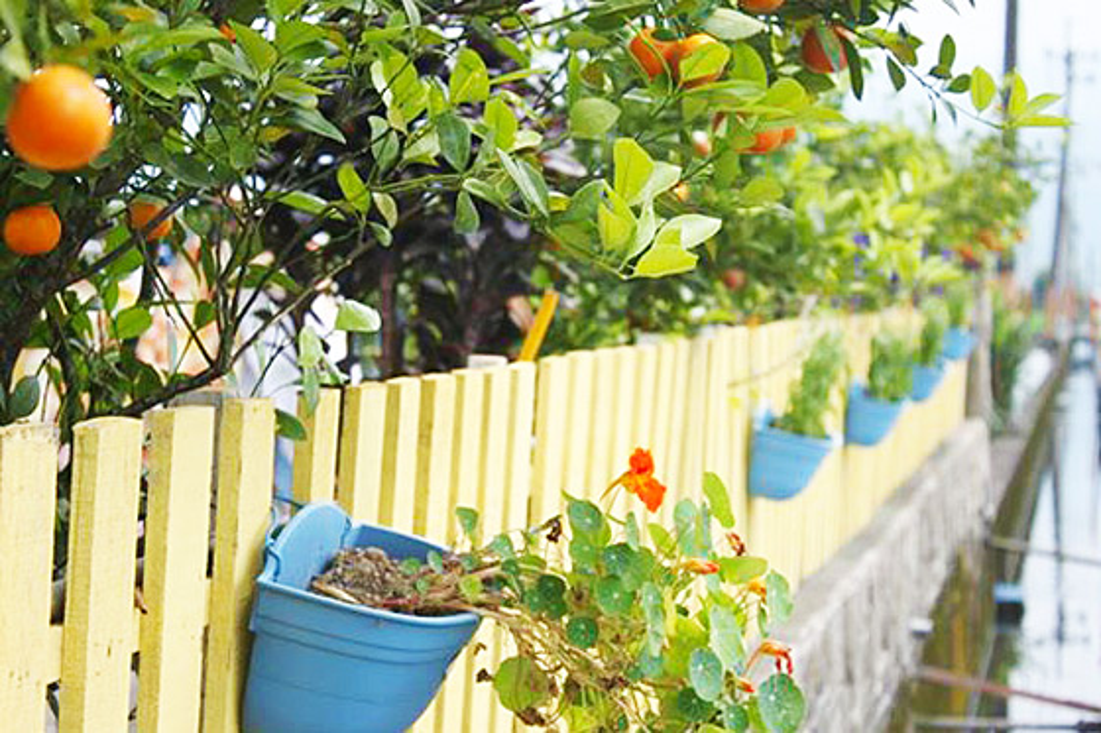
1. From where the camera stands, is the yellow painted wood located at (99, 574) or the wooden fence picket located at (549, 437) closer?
The yellow painted wood.
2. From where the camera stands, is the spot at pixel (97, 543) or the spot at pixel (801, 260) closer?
The spot at pixel (97, 543).
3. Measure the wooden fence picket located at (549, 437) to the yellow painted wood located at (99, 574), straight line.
1.28 meters.
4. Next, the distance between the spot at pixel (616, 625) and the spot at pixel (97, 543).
0.75 meters.
